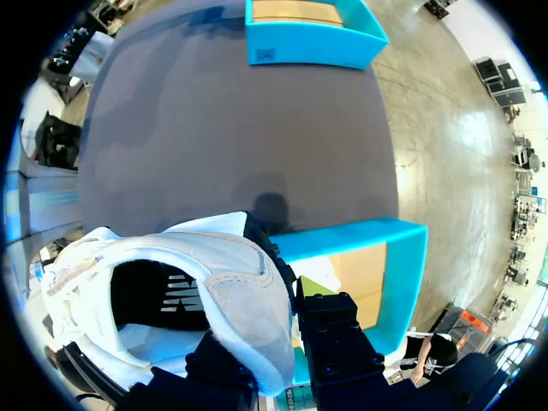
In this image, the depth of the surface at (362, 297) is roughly 42.2 cm.
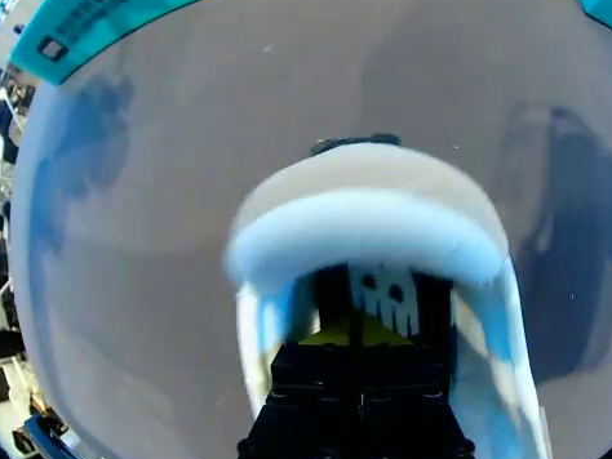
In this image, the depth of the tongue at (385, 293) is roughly 10.8 cm.
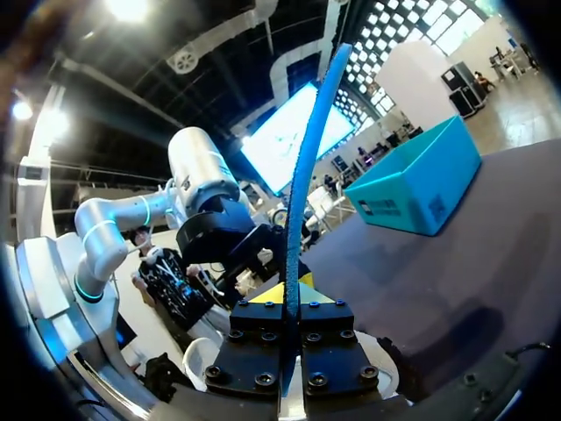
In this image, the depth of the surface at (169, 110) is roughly 350.0 cm.
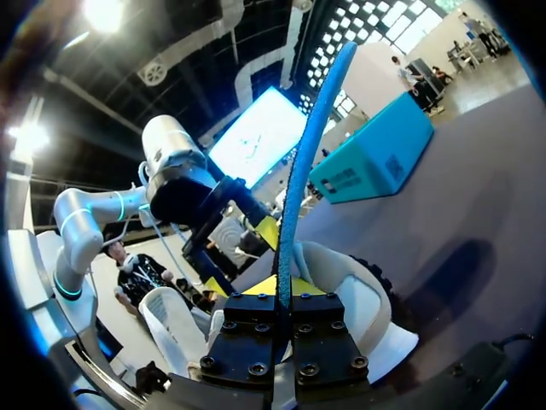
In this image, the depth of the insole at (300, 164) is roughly 7.7 cm.
